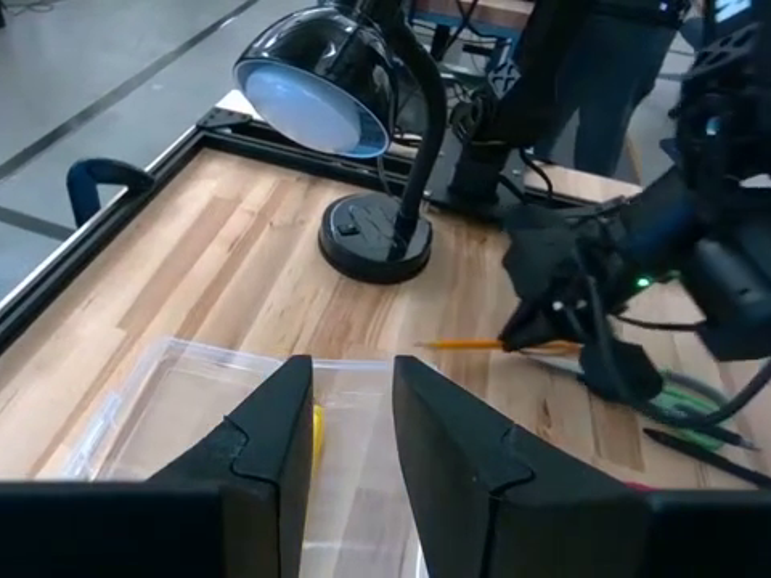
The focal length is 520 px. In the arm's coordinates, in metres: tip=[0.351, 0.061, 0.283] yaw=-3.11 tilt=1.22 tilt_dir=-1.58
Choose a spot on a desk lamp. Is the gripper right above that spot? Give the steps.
Desk lamp: at (333, 98)
Going straight down, the gripper lands: below the image
Gap right in the image ≈ 0.008 m
Gap up in the image ≈ 0.285 m
Image right, in the arm's axes = (cos(yaw), sin(yaw)) = (cos(-3.11), sin(-3.11)) = (-1.000, -0.032)
Image up, in the arm's axes = (-sin(yaw), cos(yaw)) = (0.032, -1.000)
Move = gap right × image right + gap up × image up = 0.008 × (-1.000, -0.032) + 0.285 × (0.032, -1.000) = (0.001, -0.285) m
Goal = tip + move = (0.351, 0.061) + (0.001, -0.285) = (0.352, -0.224) m
Distance to move = √(0.001² + (-0.285)²) = 0.285 m
Lined up (within 0.02 m)? 0.285 ≥ 0.02, so no
